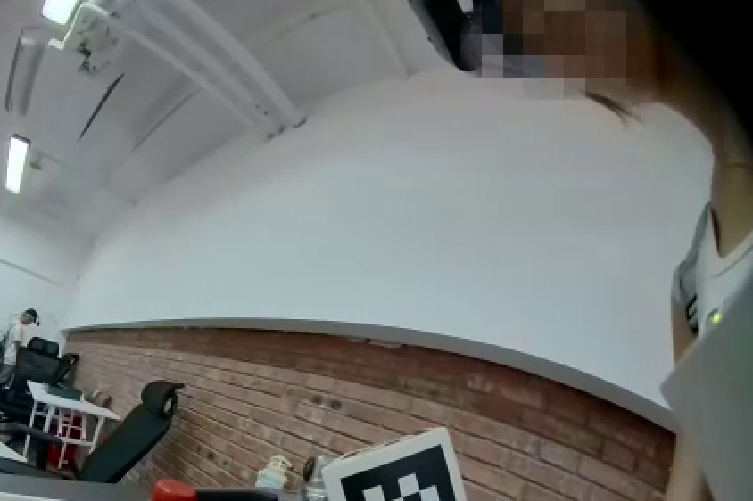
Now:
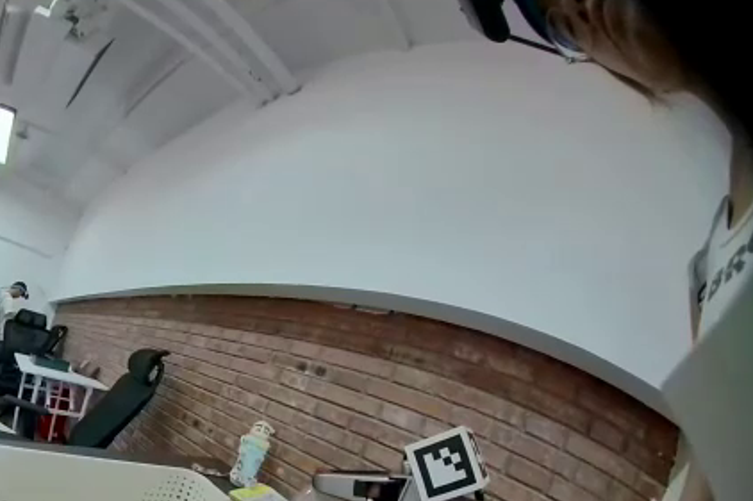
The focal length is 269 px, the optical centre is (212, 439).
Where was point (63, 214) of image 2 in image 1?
[74, 244]
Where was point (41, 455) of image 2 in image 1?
out of view
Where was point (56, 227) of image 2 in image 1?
[67, 256]
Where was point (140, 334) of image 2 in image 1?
[152, 365]
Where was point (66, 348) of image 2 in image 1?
[78, 376]
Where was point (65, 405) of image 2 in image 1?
[76, 434]
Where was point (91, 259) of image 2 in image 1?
[103, 289]
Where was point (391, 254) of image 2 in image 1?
[404, 288]
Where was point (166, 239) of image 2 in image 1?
[178, 272]
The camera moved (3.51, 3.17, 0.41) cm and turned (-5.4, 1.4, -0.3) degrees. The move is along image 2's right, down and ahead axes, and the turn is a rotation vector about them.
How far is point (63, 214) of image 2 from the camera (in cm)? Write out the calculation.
Same point in image 1: (74, 244)
Lens distortion: too large to triangulate
Depth by eye ≈ 331.3 cm
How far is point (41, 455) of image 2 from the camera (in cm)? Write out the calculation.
Same point in image 1: out of view, so can't triangulate
Depth by eye ≈ 28.8 cm
